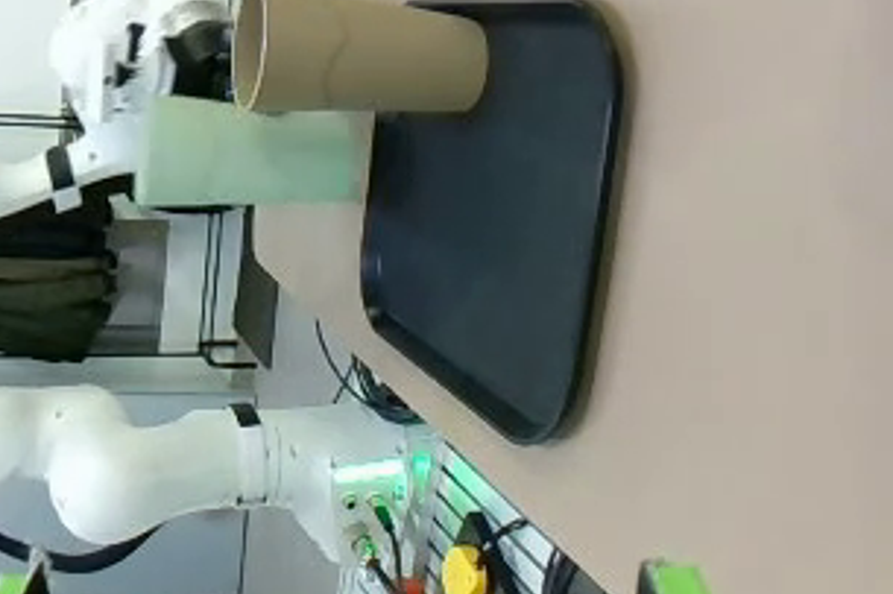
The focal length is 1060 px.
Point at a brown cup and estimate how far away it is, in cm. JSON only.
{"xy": [317, 51], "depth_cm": 63.9}
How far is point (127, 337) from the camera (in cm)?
468.6
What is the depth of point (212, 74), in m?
0.891
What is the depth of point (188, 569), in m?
4.712
